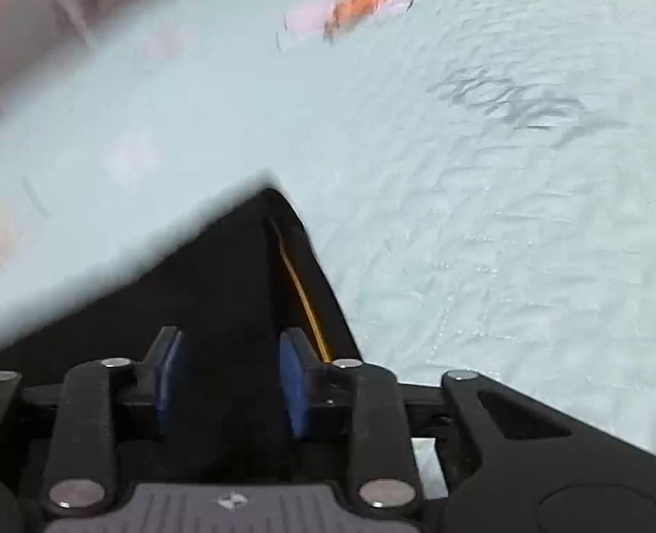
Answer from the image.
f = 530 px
What's the camera depth reading for the point at (454, 22) (mm)? A rough figure will do. Digits only.
380
What's the camera depth reading for the point at (56, 187) (mm)? A rough figure will do. Digits only.
503
What's the camera depth reading for the point at (350, 154) (mm)? A rough figure will do. Digits only.
316
What's the camera depth reading for the point at (505, 410) (mm)? A rough figure will do. Digits only.
92
What's the camera depth reading for the point at (501, 215) (mm)? A rough figure will do. Digits only.
232
